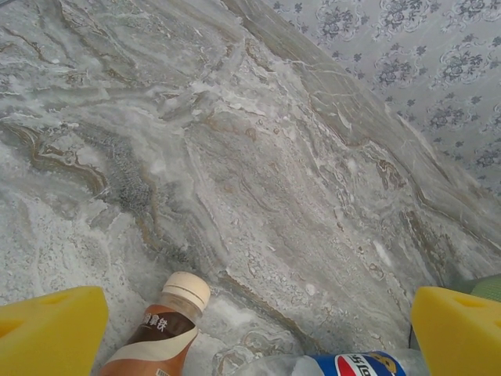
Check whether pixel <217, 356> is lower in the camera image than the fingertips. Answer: Yes.
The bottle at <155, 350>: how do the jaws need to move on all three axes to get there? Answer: To get to the bottle at <155, 350>: 5.9 centimetres to the left, 8.8 centimetres down and 4.8 centimetres forward.
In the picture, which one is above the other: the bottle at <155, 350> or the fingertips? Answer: The fingertips appear above the bottle at <155, 350> in the picture.
